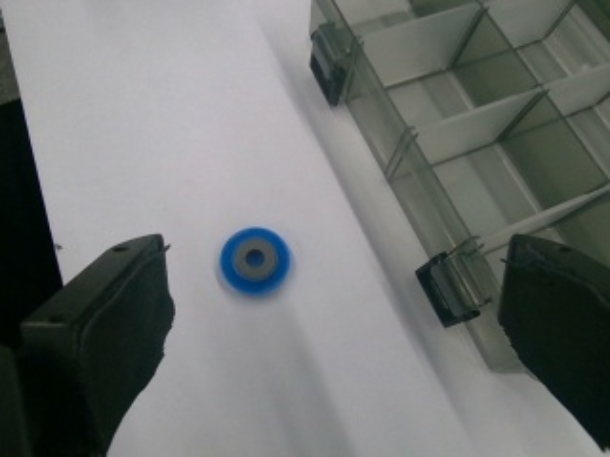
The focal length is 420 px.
Q1. width check, the blue disc at (x=254, y=261) vs 4.2 cm: is it wider
Reply YES or NO.
A1. NO

Q2. What is the distance between the camera and the blue disc at (x=254, y=261) in cm? Round it.
A2. 17

